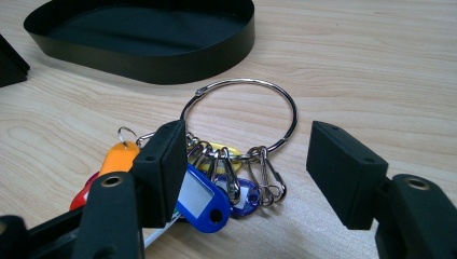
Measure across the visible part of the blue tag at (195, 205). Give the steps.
Physical size ~ 2.1 cm
Edges: (185, 218), (214, 184)
Apparent size = sqrt((214 - 185)**2 + (218 - 184)**2) = 45 px
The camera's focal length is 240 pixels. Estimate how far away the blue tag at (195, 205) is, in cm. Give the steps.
Depth = focal length * physical size / apparent size = 240 * 2.1 / 45 = 11.2 cm
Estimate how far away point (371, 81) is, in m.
0.192
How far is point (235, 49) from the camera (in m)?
0.214
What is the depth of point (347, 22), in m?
0.260
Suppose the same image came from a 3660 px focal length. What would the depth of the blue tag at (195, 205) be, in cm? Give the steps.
Depth = focal length * physical size / apparent size = 3660 * 2.1 / 45 = 170.8 cm
